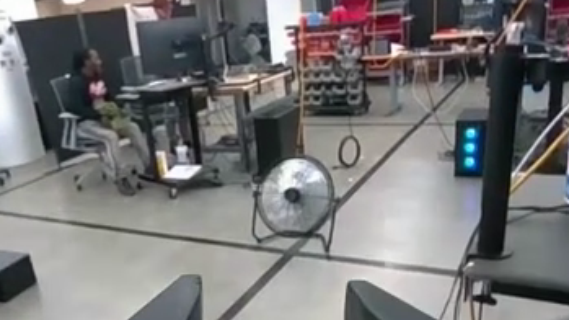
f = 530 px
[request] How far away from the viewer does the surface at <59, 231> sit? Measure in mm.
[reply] 4021 mm.
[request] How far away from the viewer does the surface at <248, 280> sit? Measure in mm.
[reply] 3032 mm.
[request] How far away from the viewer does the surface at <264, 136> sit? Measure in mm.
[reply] 4530 mm.
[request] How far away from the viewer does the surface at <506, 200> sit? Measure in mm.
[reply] 1027 mm.
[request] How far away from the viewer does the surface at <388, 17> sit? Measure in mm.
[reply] 5825 mm.
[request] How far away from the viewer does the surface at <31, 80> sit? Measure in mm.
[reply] 5604 mm.
